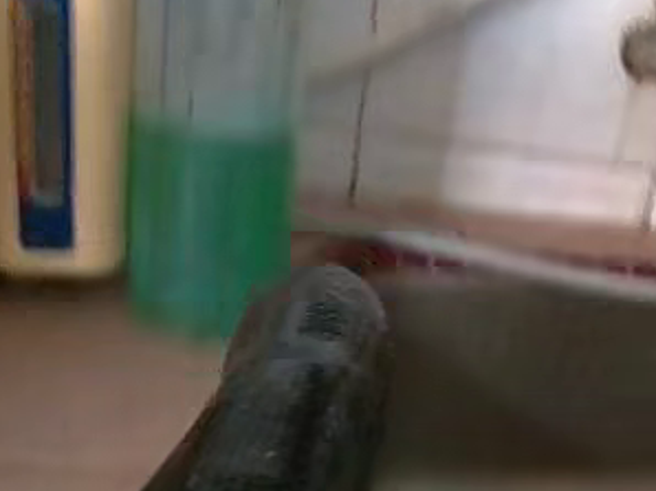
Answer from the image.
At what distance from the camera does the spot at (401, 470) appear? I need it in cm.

It's about 49.0 cm away.

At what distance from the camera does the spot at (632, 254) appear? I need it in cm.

It's about 50.2 cm away.

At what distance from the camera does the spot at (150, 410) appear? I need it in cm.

It's about 30.4 cm away.

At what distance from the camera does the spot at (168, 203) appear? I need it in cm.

It's about 32.8 cm away.

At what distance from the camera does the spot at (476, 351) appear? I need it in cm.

It's about 47.3 cm away.

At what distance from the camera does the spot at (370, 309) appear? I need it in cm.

It's about 9.4 cm away.

